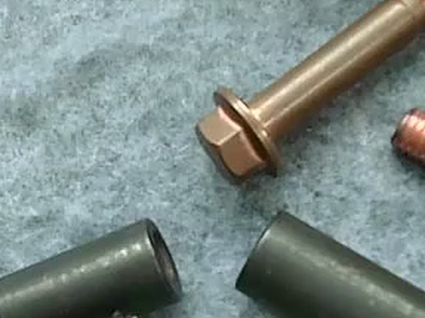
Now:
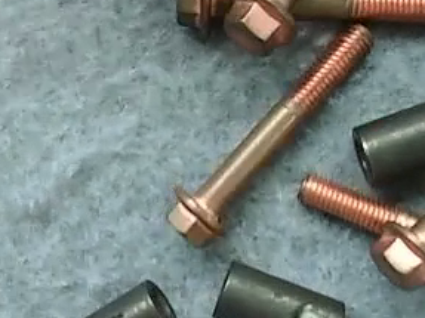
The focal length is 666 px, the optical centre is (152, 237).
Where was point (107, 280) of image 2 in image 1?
[94, 219]
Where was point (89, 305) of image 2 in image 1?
[61, 248]
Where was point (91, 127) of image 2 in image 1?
[117, 11]
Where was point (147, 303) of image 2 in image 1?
[143, 246]
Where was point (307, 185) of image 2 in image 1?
[410, 122]
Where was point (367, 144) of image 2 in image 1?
out of view
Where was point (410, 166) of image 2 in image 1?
out of view
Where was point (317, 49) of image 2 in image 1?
out of view
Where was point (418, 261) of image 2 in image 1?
out of view
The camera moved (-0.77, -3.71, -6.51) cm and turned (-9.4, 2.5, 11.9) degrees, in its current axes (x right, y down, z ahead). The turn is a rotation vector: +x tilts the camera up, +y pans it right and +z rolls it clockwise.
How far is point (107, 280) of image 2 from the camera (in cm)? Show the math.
Match in image 1: (94, 219)
Lens distortion: small
Corrected for the turn = (94, 219) rotated by (9.4, -2.5, -11.9) degrees = (50, 124)
Parallax in y = 124 - 280 = -156 px
Pixels from centre = 124 - 237 = -113 px
Depth = (focal length * move down - pixels from centre * move ahead) / parallax = (666 * (-3.71) - (-113) * (-6.51)) / (-156) = (-2470.86 - 735.63) / (-156) = -3206.49 / (-156) = 20.6 cm
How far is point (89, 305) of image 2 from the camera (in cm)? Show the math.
Match in image 1: (61, 248)
Lens distortion: small
Corrected for the turn = (61, 248) rotated by (9.4, -2.5, -11.9) degrees = (23, 160)
Parallax in y = 160 - 305 = -145 px
Pixels from centre = 160 - 237 = -77 px
Depth = (focal length * move down - pixels from centre * move ahead) / parallax = (666 * (-3.71) - (-77) * (-6.51)) / (-145) = (-2470.86 - 501.27) / (-145) = -2972.13 / (-145) = 20.5 cm
